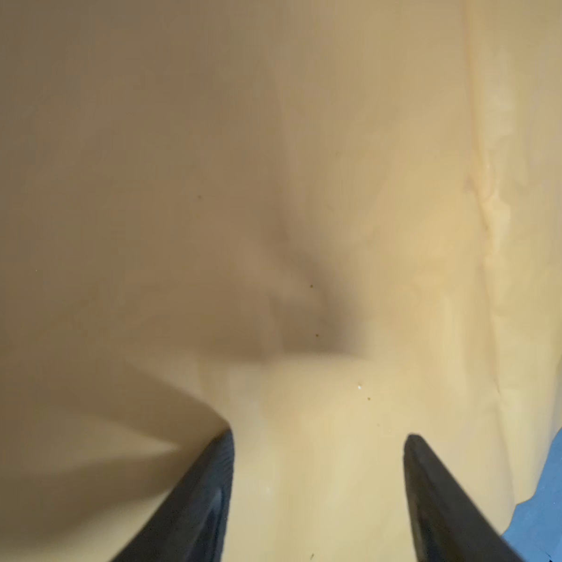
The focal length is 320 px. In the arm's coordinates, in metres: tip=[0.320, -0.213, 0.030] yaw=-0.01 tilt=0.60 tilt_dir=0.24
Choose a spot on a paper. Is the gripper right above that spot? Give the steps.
Paper: at (303, 223)
Where the gripper would land: (280, 422)
Offset right in the image ≈ 0.008 m
Offset up in the image ≈ 0.063 m
Image right, in the arm's axes = (cos(yaw), sin(yaw)) = (cos(-0.01), sin(-0.01)) = (1.000, -0.010)
Image up, in the arm's axes = (-sin(yaw), cos(yaw)) = (0.010, 1.000)
Move = offset right × image right + offset up × image up = 0.008 × (1.000, -0.010) + 0.063 × (0.010, 1.000) = (0.009, 0.063) m
New position = tip + move = (0.320, -0.213) + (0.009, 0.063) = (0.329, -0.150) m
Length of the move = √(0.009² + 0.063²) = 0.064 m
Lined up (within 0.02 m)? 0.064 ≥ 0.02, so no
